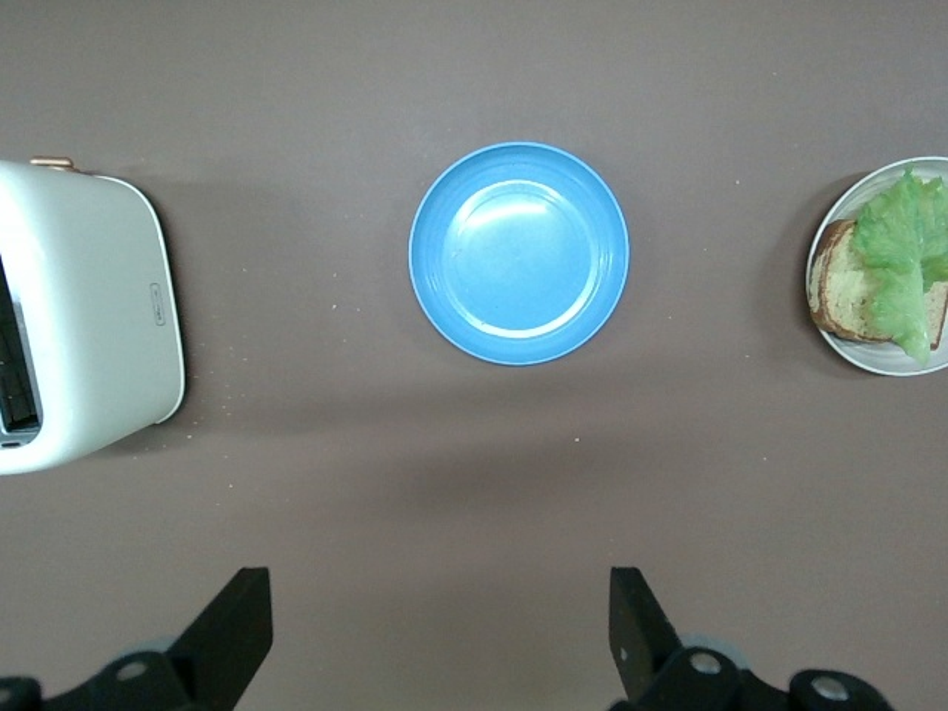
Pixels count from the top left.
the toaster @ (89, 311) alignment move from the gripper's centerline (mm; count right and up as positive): [-275, +76]
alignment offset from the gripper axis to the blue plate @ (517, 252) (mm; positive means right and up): [+46, +131]
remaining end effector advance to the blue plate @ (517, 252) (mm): 381
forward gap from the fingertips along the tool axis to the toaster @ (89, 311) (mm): 259
